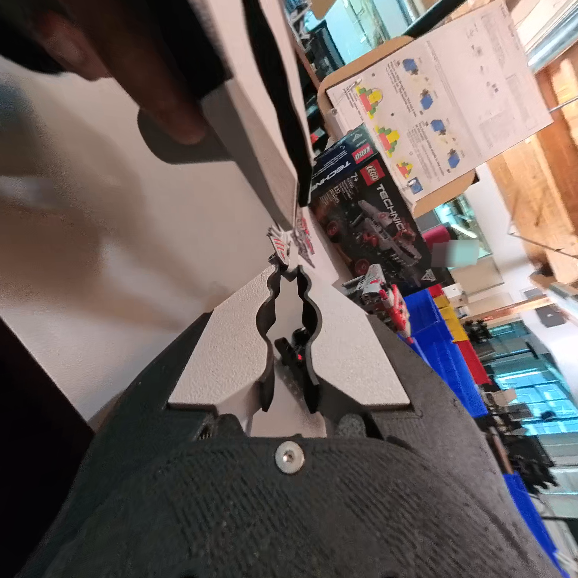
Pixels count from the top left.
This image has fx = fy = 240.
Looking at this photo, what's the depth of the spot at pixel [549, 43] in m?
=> 2.387
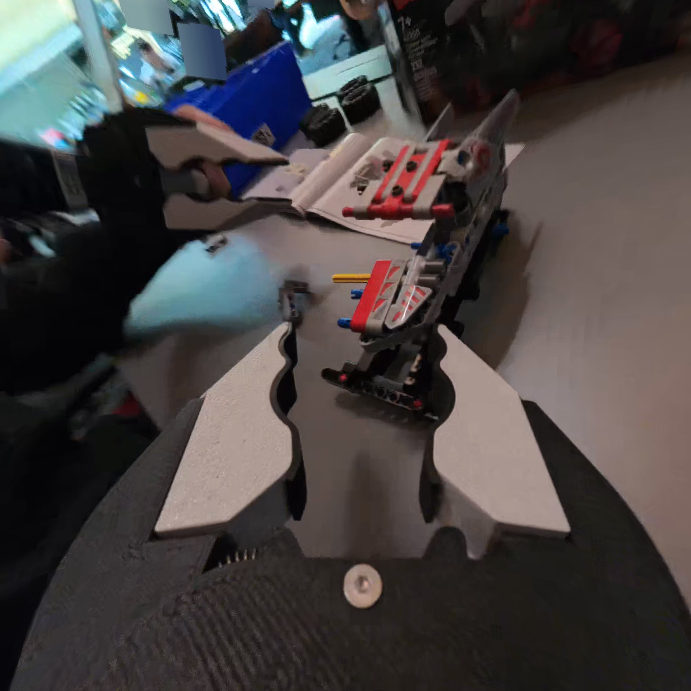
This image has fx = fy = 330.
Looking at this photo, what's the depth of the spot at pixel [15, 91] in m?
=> 4.338
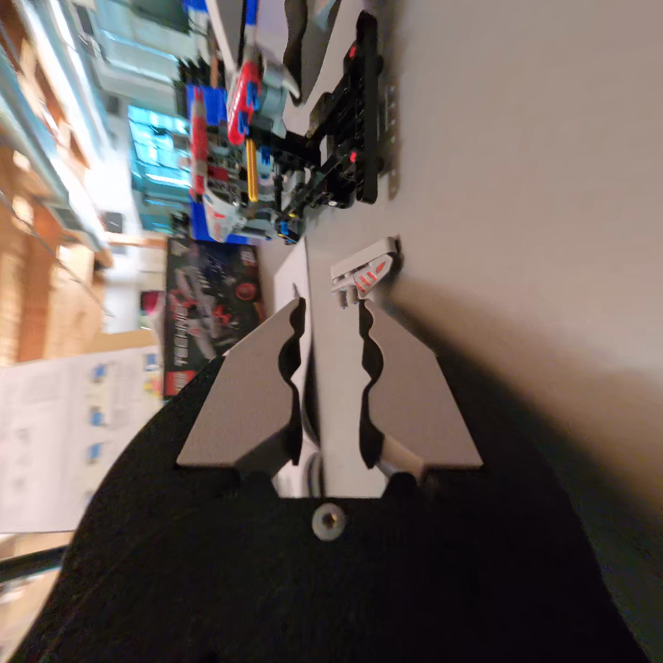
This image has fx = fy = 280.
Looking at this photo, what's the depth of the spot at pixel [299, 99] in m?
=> 0.140
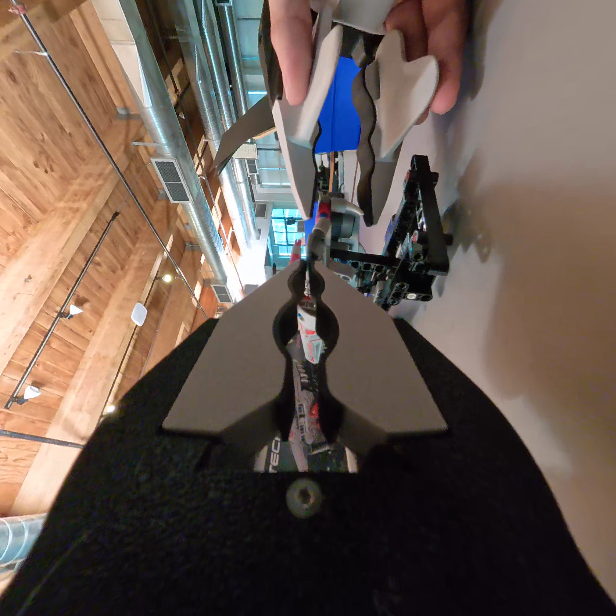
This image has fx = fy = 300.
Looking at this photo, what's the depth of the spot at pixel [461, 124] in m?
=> 0.147
